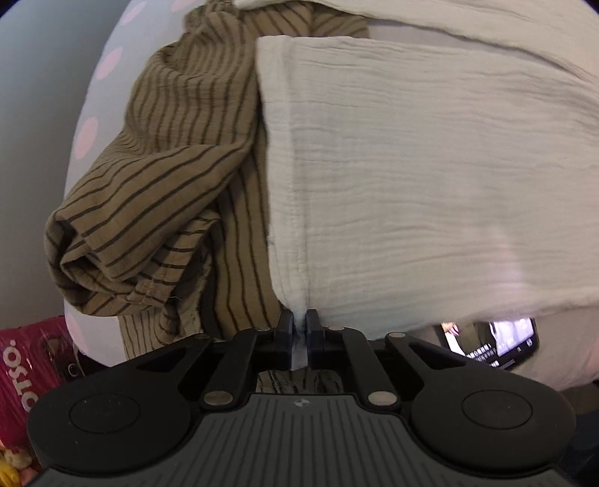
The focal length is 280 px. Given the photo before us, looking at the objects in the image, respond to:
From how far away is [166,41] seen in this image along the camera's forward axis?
0.27m

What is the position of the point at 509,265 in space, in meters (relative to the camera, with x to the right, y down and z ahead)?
(0.144, 0.011, 0.153)

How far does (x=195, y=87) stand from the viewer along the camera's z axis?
0.16 m

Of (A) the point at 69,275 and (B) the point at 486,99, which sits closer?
(A) the point at 69,275

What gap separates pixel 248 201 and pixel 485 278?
167mm

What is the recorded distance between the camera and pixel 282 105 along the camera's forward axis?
0.16m

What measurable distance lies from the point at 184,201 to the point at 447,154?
6.87 inches

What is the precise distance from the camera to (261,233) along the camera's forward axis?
175 mm

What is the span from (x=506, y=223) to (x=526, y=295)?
0.05 metres

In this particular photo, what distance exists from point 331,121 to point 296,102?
2.6 cm

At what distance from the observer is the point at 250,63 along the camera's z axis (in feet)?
0.52

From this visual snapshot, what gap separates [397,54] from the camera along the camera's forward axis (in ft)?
0.57

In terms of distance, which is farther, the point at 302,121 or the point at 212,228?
the point at 212,228

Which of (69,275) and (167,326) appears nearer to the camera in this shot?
(69,275)

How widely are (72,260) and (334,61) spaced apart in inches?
9.04

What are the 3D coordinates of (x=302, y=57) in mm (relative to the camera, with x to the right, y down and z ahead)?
(1, -139, 167)

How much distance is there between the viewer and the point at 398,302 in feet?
0.52

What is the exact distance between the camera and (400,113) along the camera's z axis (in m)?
0.17

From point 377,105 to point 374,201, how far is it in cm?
7.5

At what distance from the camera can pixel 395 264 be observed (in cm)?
15.8

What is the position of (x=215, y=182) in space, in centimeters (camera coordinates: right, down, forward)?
(-5.2, -4.1, 16.2)
